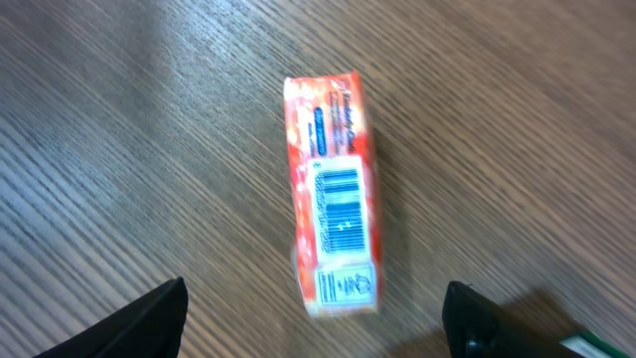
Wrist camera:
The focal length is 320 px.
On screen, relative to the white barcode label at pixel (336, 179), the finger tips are lower.
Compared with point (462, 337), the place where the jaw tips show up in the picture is higher.
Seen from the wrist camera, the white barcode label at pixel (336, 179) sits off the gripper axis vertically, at 3.0 cm up.
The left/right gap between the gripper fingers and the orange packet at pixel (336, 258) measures 0.7 cm to the right.
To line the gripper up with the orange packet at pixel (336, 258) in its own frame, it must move 0.9 cm up.
